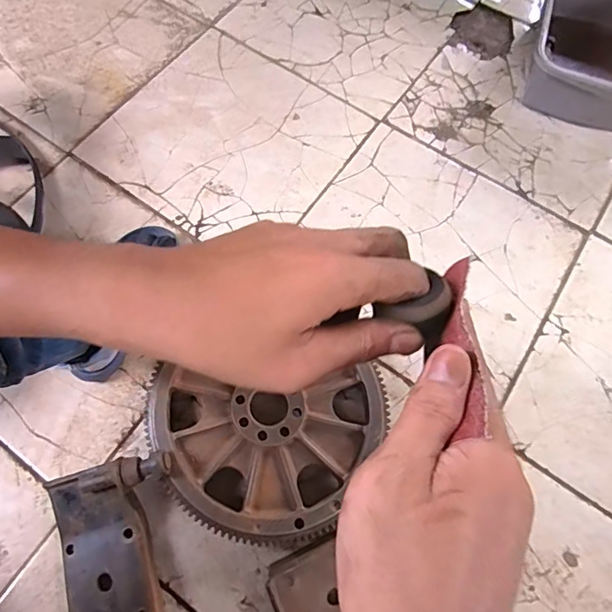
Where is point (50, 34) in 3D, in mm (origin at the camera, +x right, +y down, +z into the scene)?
(-517, -546, 891)

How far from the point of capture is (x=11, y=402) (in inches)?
24.96

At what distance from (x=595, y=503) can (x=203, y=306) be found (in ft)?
2.376

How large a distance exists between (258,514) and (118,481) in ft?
0.573

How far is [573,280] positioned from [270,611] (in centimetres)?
66.3

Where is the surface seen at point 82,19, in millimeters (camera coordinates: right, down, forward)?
(-453, -576, 898)

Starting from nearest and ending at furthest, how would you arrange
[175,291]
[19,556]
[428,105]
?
[175,291], [19,556], [428,105]

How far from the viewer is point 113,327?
0.594 ft

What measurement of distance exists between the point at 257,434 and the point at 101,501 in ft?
0.693

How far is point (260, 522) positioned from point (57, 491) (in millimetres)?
259

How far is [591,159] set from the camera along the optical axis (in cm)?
92.4

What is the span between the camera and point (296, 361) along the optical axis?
0.195 metres

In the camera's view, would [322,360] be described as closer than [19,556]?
Yes

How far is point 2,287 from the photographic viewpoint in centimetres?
17.4

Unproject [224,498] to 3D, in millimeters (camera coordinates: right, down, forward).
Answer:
(-112, 251, 636)

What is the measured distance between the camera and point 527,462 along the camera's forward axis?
719mm

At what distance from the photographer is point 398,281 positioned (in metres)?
0.209

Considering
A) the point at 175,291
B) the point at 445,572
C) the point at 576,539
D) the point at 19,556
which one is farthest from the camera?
the point at 576,539

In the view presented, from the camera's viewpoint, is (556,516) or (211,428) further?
(556,516)

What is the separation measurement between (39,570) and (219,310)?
59.3 cm

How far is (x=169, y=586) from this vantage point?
23.53 inches

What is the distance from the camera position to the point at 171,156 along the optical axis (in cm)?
82.8
